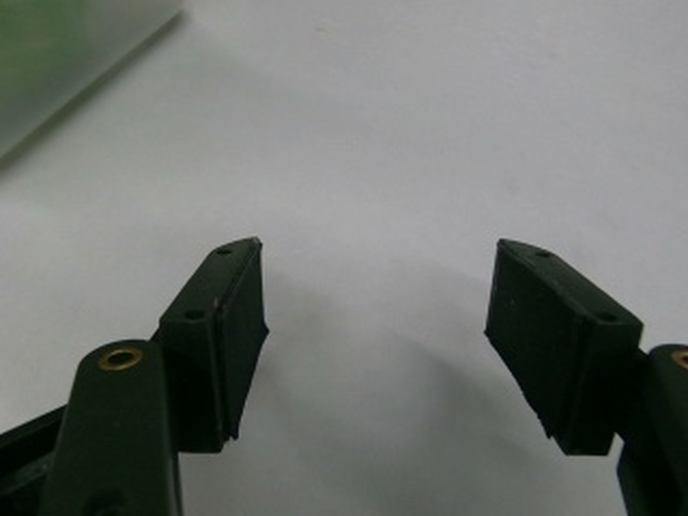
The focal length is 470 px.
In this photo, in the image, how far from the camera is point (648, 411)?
0.209 feet

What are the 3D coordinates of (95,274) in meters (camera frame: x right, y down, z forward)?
(-0.064, 0.004, 0.119)

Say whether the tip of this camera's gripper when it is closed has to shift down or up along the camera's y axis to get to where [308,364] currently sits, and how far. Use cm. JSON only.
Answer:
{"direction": "down", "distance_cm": 1.9}

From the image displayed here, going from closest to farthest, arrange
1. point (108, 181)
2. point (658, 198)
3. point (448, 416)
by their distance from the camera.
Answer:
1. point (448, 416)
2. point (108, 181)
3. point (658, 198)

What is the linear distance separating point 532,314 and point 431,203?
0.070m

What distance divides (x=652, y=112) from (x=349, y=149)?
12.9 centimetres

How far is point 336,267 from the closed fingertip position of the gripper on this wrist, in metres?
0.019

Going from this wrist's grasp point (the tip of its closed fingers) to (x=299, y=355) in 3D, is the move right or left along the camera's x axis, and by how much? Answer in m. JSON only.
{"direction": "left", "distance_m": 0.018}

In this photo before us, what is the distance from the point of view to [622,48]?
0.710 feet

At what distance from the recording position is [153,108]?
0.517ft

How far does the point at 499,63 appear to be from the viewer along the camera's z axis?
0.197m

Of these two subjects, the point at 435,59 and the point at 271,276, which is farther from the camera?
the point at 435,59

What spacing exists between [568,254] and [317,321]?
79mm

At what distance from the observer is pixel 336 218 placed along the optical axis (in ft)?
0.456

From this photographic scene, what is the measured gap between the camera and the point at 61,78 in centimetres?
14.1

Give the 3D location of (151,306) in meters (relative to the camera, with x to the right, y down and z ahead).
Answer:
(-0.048, 0.012, 0.116)

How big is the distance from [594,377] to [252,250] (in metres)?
0.062

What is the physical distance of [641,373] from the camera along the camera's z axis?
0.067 m

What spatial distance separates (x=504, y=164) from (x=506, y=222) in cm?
2.7

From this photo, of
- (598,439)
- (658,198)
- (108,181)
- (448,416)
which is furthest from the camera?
(658,198)

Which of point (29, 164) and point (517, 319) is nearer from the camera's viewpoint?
point (517, 319)

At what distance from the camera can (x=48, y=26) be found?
128mm

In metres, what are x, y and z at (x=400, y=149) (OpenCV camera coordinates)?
(0.019, -0.037, 0.160)

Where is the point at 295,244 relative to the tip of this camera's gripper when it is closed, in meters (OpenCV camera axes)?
(-0.021, -0.010, 0.019)

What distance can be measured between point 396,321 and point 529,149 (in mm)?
89

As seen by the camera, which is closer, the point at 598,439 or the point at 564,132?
the point at 598,439

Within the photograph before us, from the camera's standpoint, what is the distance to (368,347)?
4.58 inches
